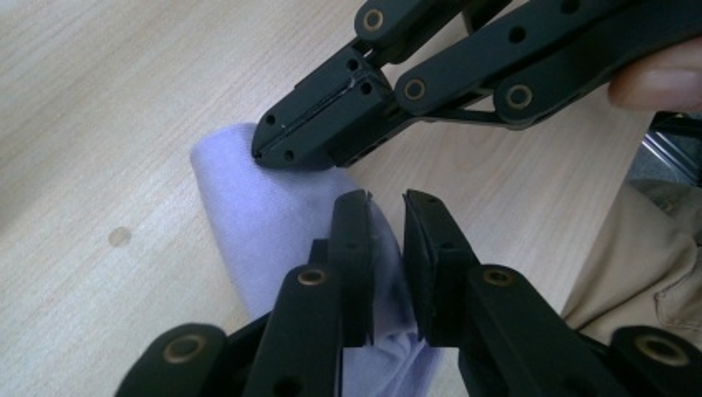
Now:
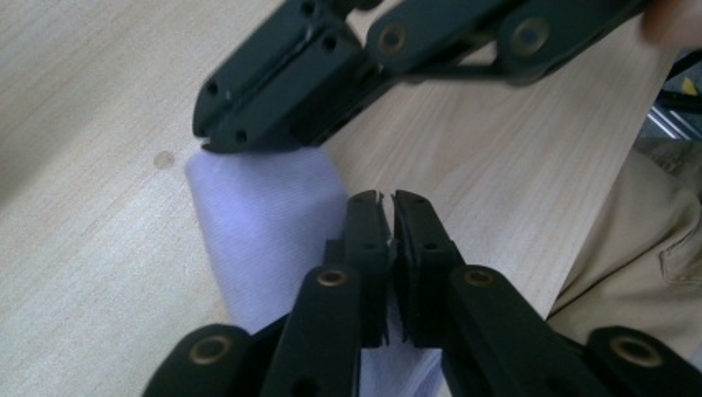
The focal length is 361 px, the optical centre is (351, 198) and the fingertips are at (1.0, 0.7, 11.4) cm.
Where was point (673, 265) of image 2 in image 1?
[668, 307]
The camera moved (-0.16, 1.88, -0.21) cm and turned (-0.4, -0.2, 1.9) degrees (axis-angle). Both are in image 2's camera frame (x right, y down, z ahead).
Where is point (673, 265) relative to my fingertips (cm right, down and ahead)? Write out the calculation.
In image 1: (668, 307)
Lens distortion: small
Without the rotation = (668, 307) rotated by (0.4, 0.2, -1.9) degrees = (673, 294)
Disparity in y = 294 - 265 = 29 px
Pixels from centre = 294 - 198 = 96 px
Depth = (focal length · move down - pixels from centre · move ahead) / disparity = (361 · 1.88 - 96 · (-0.21)) / 29 = (678.68 - (-20.16)) / 29 = 698.84 / 29 = 24.1 cm
Right of the camera ≈ 21.7 cm
Down from the camera ≈ 4.5 cm
From the fingertips = (right, down, depth) - fingertips = (21.7, 4.5, 24.1) - (1.0, 0.7, 11.4) = (20.7, 3.8, 12.7) cm
Between the fingers? no
